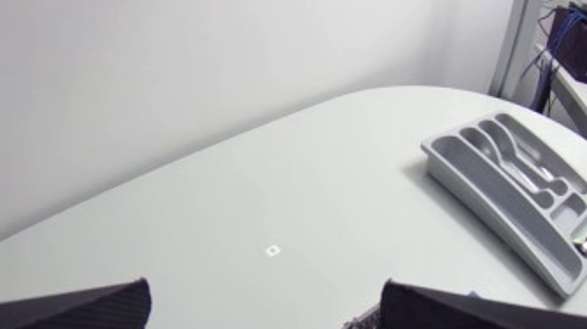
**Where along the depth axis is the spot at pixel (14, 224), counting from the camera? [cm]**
approx. 55.4 cm

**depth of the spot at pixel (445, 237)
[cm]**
approx. 57.6 cm

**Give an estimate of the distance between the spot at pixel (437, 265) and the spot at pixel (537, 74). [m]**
approx. 1.298 m

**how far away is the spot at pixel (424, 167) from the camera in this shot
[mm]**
approx. 704 mm

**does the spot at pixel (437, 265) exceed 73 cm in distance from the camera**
no

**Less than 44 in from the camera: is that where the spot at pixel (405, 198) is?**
yes

